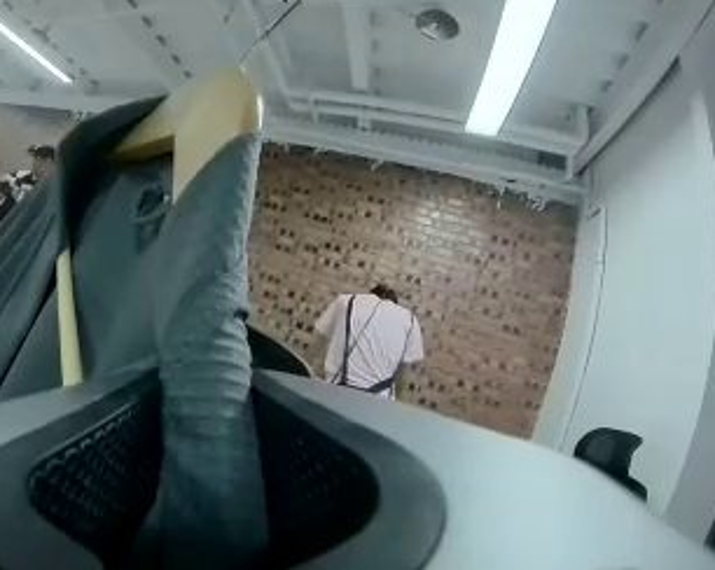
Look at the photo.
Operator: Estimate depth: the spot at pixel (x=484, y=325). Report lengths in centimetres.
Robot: Around 251 centimetres
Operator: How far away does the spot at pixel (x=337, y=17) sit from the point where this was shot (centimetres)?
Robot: Around 178 centimetres
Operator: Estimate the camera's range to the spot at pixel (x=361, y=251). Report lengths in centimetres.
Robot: Around 260 centimetres
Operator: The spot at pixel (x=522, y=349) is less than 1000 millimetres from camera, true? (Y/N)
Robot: N
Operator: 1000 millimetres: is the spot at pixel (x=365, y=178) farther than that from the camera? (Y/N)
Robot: Y
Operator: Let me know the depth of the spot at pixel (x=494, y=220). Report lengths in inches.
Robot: Around 102 inches
